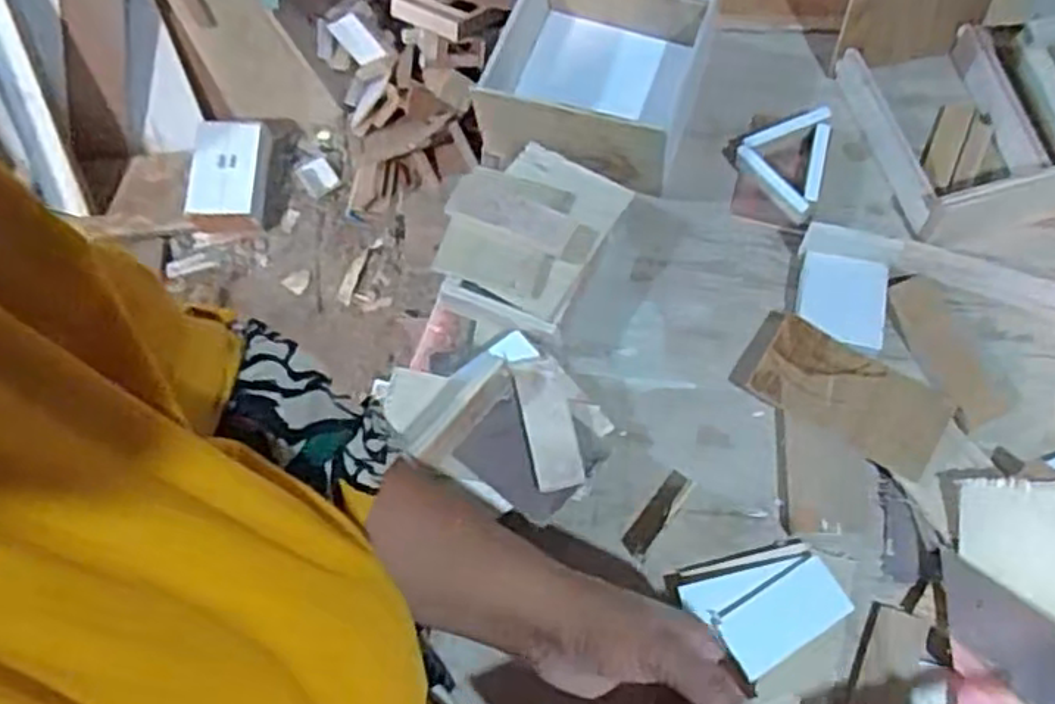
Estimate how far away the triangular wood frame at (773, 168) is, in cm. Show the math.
Endpoints: (797, 113), (797, 224)
Physical size ≈ 8.6 cm
Size in pixels = 224 - 113 = 111 px
Focal length ≈ 830 px
Distance = focal length · physical size / size in pixels = 830 · 8.6 / 111 = 64.3 cm
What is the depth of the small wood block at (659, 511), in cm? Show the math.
Endpoints: (682, 474), (627, 555)
Physical size ≈ 6.5 cm
Size in pixels = √((682 - 627)² + (555 - 474)²) = 98 px
Distance = focal length · physical size / size in pixels = 830 · 6.5 / 98 = 55.1 cm
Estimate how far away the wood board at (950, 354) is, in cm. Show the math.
Endpoints: (898, 279), (991, 420)
Physical size ≈ 12.2 cm
Size in pixels = √((991 - 898)² + (420 - 279)²) = 169 px
Distance = focal length · physical size / size in pixels = 830 · 12.2 / 169 = 59.9 cm
